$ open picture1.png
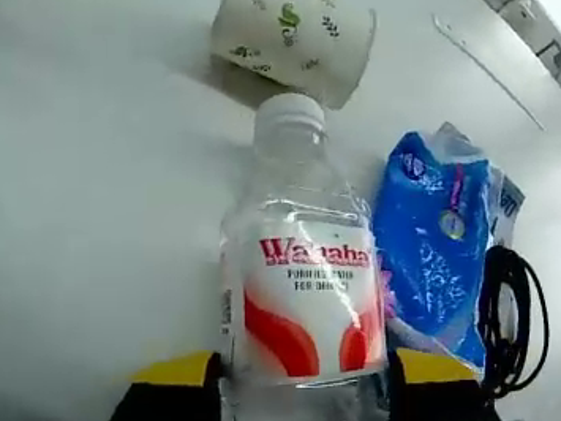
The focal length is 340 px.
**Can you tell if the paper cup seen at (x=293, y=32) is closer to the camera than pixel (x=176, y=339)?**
No.

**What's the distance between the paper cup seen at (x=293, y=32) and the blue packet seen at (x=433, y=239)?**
13.1 centimetres.

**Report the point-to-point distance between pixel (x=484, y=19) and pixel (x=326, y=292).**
81.3 centimetres.

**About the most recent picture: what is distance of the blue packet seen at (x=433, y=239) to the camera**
16.7 centimetres.

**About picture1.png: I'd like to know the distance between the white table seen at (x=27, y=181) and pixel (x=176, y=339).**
9.6 centimetres.

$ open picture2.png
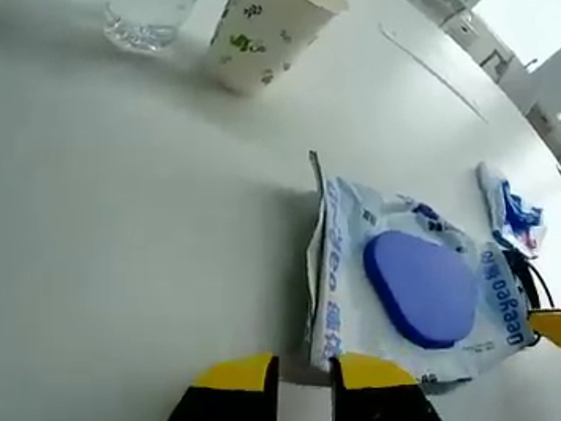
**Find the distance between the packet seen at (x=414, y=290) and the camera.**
17.9 centimetres.

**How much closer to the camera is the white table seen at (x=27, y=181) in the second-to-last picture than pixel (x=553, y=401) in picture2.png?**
11.7 centimetres.

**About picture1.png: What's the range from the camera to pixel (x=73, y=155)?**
13.1 centimetres.

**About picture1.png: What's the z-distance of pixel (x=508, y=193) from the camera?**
22.7 centimetres.

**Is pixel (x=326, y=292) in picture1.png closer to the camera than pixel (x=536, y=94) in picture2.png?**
Yes.

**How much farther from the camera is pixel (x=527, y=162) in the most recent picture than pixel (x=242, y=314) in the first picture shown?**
53.7 centimetres.

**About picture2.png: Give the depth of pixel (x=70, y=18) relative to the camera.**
16.2 centimetres.

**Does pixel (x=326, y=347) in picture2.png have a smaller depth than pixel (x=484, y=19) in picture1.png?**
Yes.

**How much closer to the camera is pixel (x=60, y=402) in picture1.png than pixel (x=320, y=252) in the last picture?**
7.0 centimetres.

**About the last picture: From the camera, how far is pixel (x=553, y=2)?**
227.4 centimetres.

